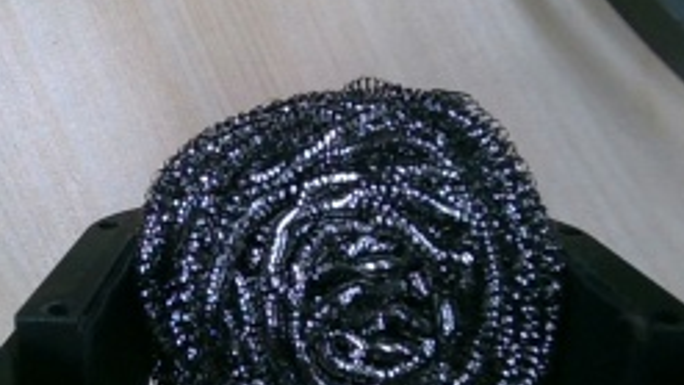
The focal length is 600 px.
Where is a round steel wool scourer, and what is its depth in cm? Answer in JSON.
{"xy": [350, 253], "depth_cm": 6.2}
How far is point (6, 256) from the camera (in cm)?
15.0
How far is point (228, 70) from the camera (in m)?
0.15
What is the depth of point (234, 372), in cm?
6.5
